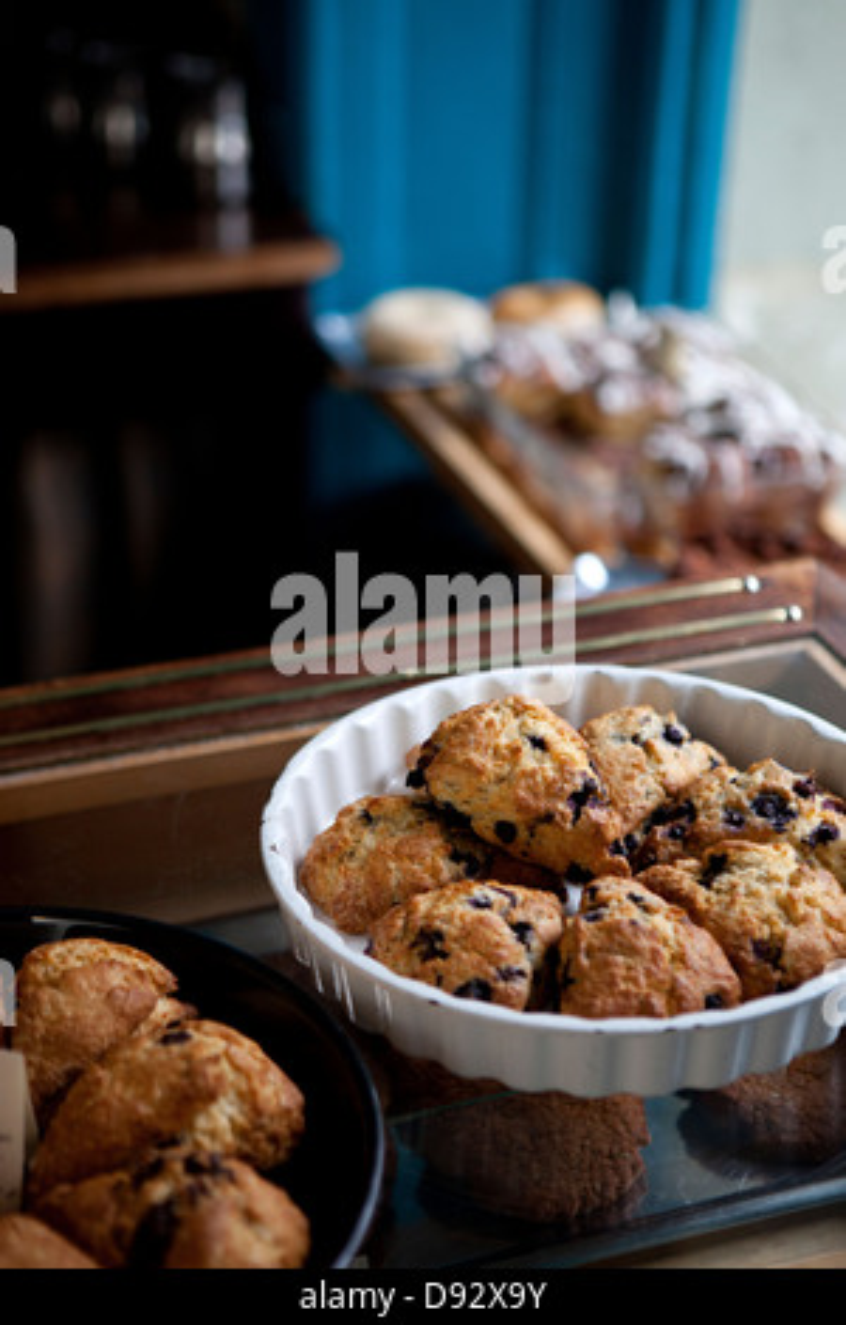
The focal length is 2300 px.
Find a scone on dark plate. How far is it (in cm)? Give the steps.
Position in the image: (173, 1103)
Edge pixels: (46, 1131), (291, 1081)
Span in pixels = sqrt((291 - 46)^2 + (1131 - 1081)^2) = 250 px
Real span ≈ 8.8 cm
Depth = focal length * real span / span in pixels = 2300 * 8.8 / 250 = 81.0 cm
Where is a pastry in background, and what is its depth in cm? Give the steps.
Position in the image: (424, 328)
Edge pixels: (359, 331), (492, 328)
Span in pixels = sqrt((492 - 359)^2 + (331 - 328)^2) = 133 px
Real span ≈ 10.4 cm
Depth = focal length * real span / span in pixels = 2300 * 10.4 / 133 = 179.8 cm
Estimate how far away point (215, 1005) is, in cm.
85.5
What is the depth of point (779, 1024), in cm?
82.9
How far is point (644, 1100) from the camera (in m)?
0.84
